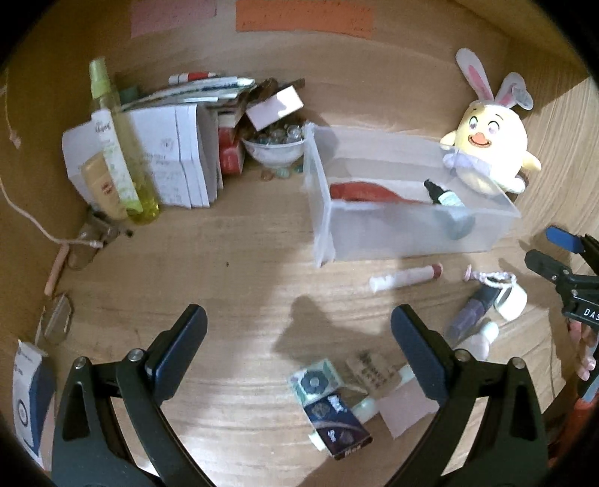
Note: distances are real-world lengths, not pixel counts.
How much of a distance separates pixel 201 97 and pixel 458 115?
46.1 cm

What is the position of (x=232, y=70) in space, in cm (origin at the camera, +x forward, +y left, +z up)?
(26.9, 10.3, 26.4)

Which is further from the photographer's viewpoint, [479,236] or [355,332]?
[479,236]

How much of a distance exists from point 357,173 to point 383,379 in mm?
273

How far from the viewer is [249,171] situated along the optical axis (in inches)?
12.83

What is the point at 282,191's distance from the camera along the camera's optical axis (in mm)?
297

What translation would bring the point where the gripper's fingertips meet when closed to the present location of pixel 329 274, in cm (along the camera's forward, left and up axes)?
(8.4, -2.8, 0.5)

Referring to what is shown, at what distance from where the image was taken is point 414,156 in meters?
0.298

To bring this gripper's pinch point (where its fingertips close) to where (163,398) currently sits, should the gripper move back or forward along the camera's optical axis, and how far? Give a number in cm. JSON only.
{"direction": "back", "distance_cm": 7.4}

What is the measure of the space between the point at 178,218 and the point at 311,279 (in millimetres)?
181

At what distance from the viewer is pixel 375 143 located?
0.924 feet

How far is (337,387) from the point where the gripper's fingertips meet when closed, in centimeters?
7.2

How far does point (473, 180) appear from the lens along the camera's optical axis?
0.275m

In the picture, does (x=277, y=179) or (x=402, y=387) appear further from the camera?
(x=277, y=179)

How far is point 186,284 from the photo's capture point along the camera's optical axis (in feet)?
0.653

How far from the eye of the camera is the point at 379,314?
7.37 inches

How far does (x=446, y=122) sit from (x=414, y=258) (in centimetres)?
33.1

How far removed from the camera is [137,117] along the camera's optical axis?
0.174 meters

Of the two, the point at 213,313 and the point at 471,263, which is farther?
the point at 471,263

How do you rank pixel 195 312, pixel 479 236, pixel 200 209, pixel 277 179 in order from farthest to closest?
pixel 277 179, pixel 200 209, pixel 479 236, pixel 195 312

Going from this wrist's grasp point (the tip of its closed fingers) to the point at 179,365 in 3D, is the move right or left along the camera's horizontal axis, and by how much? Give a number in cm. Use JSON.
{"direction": "left", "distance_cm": 4.7}

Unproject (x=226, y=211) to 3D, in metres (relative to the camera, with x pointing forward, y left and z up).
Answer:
(0.267, 0.088, 0.037)

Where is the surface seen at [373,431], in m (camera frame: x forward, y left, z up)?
(0.120, -0.054, -0.139)

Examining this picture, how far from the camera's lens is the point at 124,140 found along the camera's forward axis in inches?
6.98

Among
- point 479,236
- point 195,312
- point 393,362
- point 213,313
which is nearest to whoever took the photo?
point 195,312

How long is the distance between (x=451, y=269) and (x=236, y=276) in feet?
0.761

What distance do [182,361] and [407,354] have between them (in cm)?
9.4
